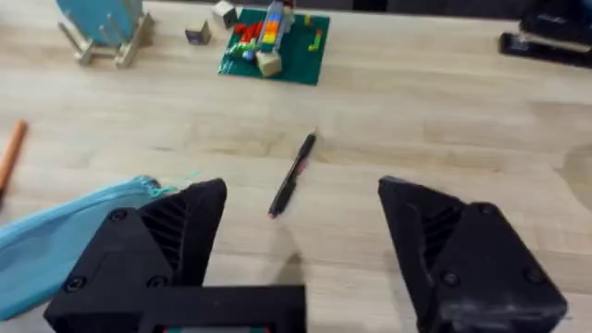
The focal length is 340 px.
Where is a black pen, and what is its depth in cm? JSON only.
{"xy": [293, 174], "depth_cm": 44.8}
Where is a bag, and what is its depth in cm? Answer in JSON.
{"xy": [64, 235], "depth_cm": 34.9}
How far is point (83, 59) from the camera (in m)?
0.547
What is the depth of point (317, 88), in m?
0.524
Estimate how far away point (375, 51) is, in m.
0.560
